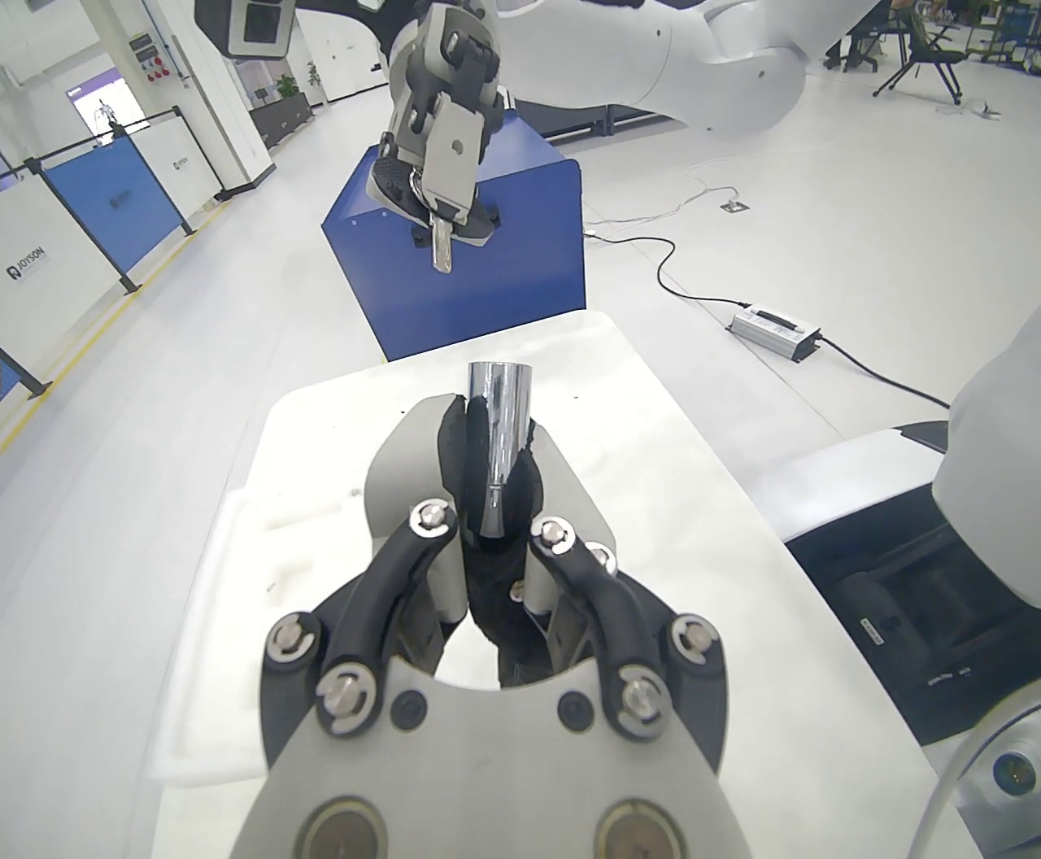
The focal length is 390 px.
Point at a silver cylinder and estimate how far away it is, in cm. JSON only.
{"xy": [500, 389], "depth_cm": 11.9}
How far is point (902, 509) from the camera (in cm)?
59.2
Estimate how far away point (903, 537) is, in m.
0.60
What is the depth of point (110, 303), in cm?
315.0
